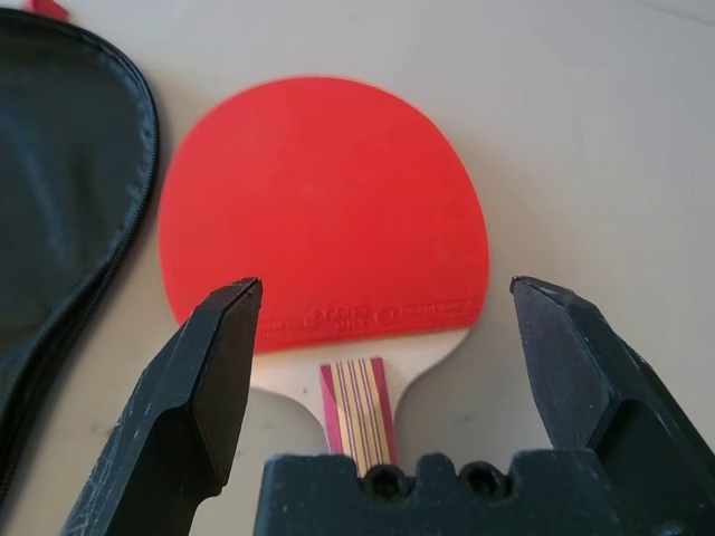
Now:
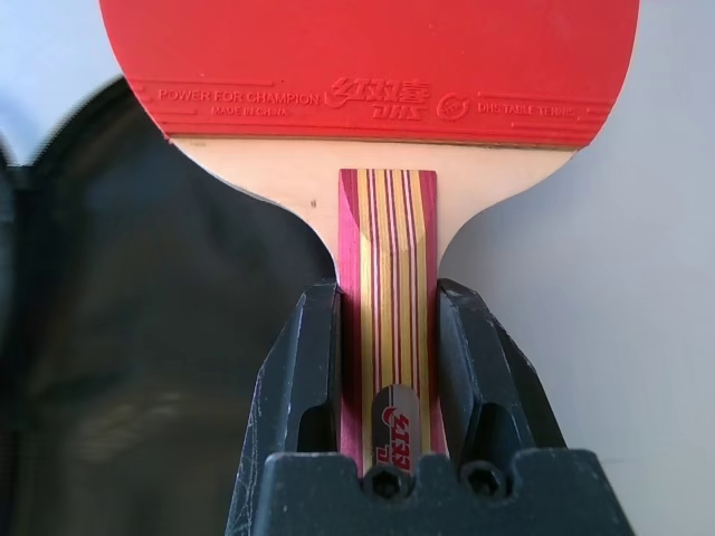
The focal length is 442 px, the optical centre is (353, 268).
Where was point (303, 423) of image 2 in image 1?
on the gripper
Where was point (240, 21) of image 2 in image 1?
out of view
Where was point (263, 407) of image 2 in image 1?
on the gripper
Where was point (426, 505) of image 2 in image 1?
on the gripper
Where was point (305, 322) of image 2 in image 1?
on the gripper
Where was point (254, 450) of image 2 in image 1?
on the gripper
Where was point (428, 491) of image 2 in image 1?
on the gripper
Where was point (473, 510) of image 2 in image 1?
on the gripper
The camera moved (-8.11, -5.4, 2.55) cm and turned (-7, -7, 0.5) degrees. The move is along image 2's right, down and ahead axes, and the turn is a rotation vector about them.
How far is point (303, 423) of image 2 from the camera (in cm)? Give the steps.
Match in image 1: it moves with the camera, so can't triangulate
Depth: about 7.3 cm
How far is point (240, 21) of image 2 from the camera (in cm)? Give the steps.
Match in image 1: out of view, so can't triangulate
Depth: about 10.7 cm
